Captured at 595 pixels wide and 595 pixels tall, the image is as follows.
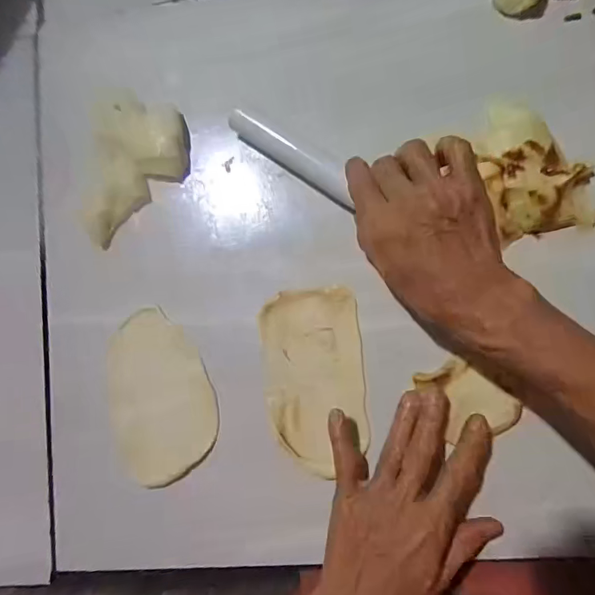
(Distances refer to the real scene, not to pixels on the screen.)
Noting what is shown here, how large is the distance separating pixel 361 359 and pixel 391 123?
28.3cm

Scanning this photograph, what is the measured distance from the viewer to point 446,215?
0.28 meters

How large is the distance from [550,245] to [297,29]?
1.094ft

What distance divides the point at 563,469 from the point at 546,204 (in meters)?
0.20

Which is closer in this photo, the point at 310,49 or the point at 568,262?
the point at 568,262

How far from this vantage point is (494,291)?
273 mm

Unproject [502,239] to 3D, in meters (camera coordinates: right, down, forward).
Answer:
(0.161, -0.045, 0.350)

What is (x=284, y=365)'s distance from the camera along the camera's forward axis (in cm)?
36.6

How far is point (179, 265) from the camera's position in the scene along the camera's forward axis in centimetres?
40.4

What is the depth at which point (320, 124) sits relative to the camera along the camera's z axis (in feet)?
1.66

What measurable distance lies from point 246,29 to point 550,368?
42.5cm

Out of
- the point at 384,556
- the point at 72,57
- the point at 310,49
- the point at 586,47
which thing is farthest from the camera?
the point at 310,49

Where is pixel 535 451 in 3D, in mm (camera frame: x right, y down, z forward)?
(187, 121, 350)

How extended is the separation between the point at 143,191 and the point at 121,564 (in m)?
0.34

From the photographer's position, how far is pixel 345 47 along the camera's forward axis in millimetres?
477

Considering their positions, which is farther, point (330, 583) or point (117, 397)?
point (117, 397)

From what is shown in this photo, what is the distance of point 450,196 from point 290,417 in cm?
20.8

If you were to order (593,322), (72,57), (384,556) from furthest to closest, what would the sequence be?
1. (72,57)
2. (593,322)
3. (384,556)

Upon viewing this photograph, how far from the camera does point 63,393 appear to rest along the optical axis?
394mm

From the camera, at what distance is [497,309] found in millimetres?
270

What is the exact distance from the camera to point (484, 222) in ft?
0.92

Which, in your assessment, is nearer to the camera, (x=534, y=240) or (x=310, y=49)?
(x=534, y=240)

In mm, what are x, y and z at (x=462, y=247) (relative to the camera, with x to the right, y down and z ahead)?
(103, -31, 279)
